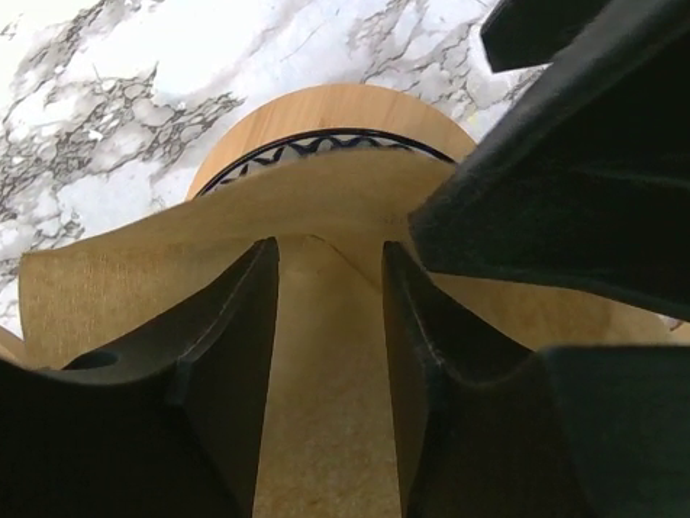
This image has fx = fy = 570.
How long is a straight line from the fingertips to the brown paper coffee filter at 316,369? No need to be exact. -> The fingertips are 3 cm from the brown paper coffee filter at 316,369.
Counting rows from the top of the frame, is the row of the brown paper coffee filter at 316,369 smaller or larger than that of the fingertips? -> The row number is larger for the brown paper coffee filter at 316,369.
